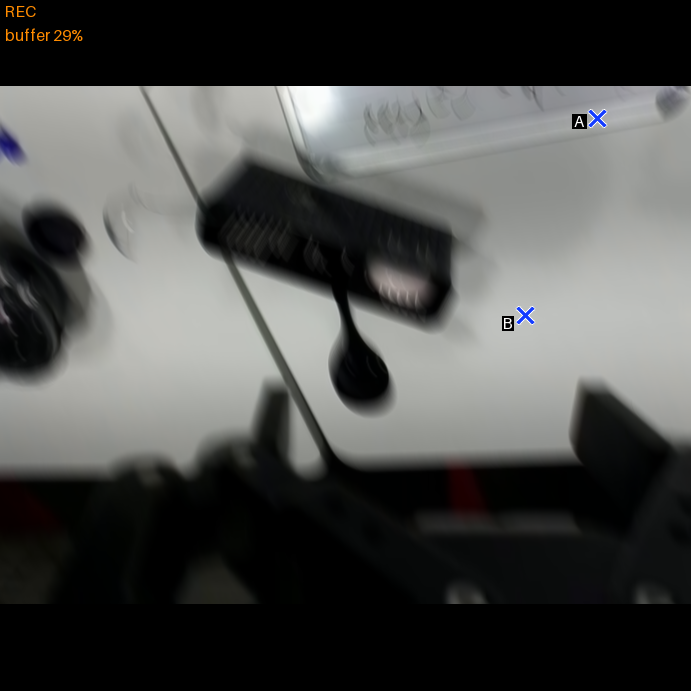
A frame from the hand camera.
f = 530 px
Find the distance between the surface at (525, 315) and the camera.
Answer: Roughly 65.0 centimeters.
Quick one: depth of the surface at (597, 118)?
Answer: It's 48.9 centimeters away.
